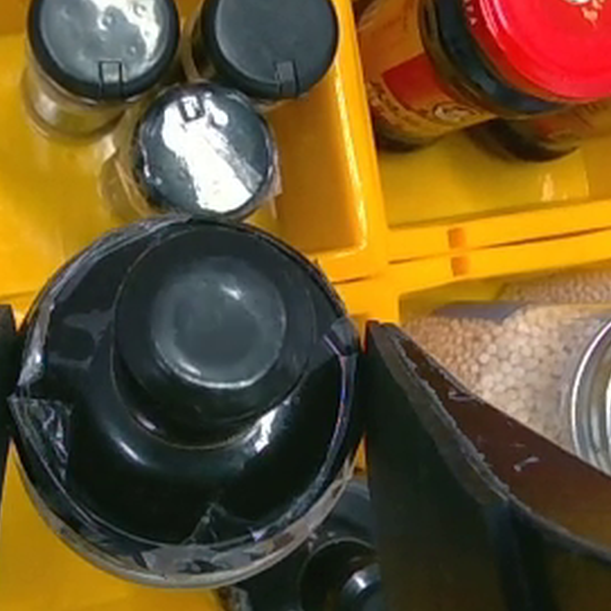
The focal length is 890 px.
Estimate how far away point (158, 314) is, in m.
0.117
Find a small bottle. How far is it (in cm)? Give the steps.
Position in the image: (104, 30)
Endpoints: (28, 39), (177, 50)
Apparent size = √((177 - 28)² + (50 - 39)²) = 149 px
Actual size ≈ 4.0 cm
Distance = focal length · actual size / apparent size = 890 · 4.0 / 149 = 23.9 cm
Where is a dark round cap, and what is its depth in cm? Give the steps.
Position in the image: (269, 19)
Endpoints: (199, 30), (337, 30)
Apparent size = 337 - 199 = 138 px
Actual size ≈ 4.0 cm
Distance = focal length · actual size / apparent size = 890 · 4.0 / 138 = 25.8 cm
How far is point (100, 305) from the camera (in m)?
0.132
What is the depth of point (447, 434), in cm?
9.5
